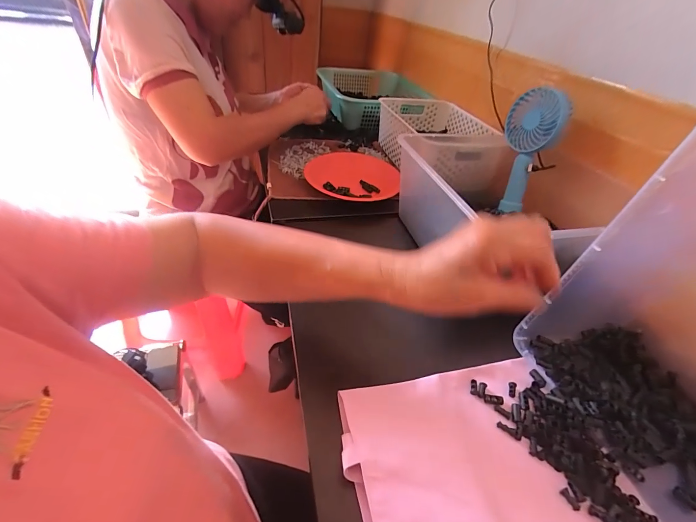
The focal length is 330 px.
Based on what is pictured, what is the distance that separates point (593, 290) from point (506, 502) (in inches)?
10.06

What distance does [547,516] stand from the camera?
27.4cm

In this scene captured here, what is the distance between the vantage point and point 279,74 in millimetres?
1102

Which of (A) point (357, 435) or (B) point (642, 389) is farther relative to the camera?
(B) point (642, 389)

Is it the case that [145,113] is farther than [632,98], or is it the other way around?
[145,113]

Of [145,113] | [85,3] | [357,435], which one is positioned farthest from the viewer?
[85,3]

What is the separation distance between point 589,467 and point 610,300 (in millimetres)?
195

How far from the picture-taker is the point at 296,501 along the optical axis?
1.635 ft

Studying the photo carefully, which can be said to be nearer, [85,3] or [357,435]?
[357,435]

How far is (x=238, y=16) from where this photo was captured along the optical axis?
2.293 ft

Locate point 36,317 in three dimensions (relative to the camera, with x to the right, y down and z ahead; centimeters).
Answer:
(-19.0, 3.4, 19.9)

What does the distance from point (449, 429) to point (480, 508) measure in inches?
2.49

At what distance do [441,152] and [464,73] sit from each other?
386 millimetres

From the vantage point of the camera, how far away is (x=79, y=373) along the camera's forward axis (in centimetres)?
21.5

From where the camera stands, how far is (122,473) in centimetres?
21.0

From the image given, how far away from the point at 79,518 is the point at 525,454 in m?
0.346

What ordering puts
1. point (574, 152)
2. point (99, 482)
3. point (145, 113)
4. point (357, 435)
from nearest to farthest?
1. point (99, 482)
2. point (357, 435)
3. point (574, 152)
4. point (145, 113)

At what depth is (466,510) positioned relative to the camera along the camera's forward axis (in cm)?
26.5

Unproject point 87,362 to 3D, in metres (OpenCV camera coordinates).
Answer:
(-0.180, 0.070, 0.225)

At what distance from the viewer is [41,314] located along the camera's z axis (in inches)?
7.99

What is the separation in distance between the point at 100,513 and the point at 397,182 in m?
0.637

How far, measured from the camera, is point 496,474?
11.60 inches

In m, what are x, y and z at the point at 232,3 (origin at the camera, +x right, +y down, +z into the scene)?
(-0.238, -0.530, 0.673)
